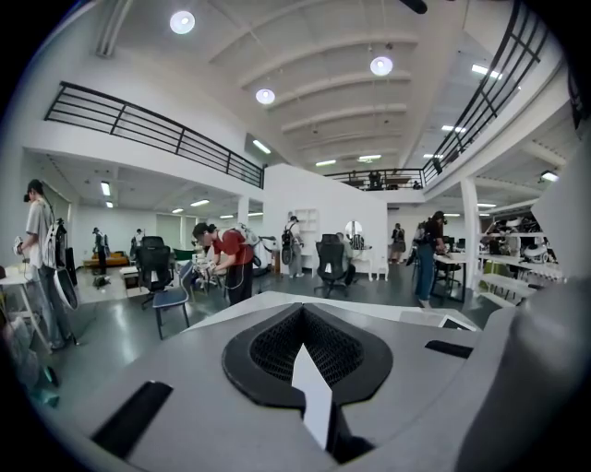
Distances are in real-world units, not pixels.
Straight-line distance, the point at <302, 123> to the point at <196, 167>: 4.27 meters.
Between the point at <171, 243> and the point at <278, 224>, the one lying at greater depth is the point at <171, 243>.
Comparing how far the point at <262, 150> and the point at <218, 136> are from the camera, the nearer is the point at <218, 136>.
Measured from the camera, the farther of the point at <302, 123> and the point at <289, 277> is the point at <302, 123>.
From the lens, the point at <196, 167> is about 2.45 meters away.
